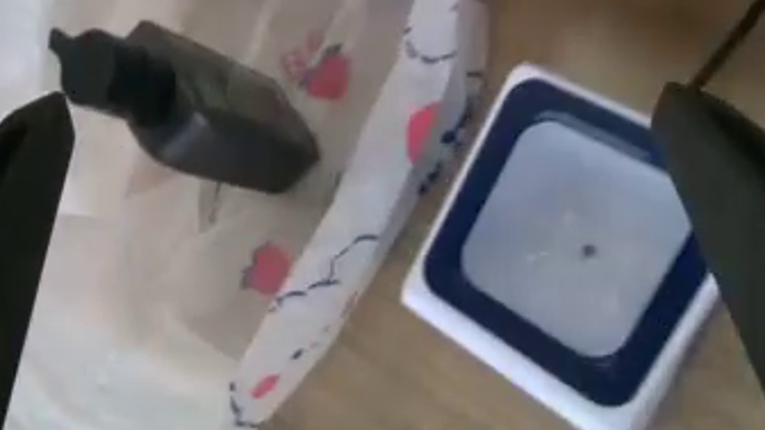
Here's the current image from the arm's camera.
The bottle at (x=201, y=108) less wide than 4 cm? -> No.
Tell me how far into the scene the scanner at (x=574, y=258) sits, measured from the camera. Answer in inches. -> 10.1 in.
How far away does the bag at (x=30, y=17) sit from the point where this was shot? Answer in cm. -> 28.0 cm.
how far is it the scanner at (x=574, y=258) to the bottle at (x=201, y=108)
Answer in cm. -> 15.7 cm.
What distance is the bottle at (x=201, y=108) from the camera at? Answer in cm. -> 31.2 cm.
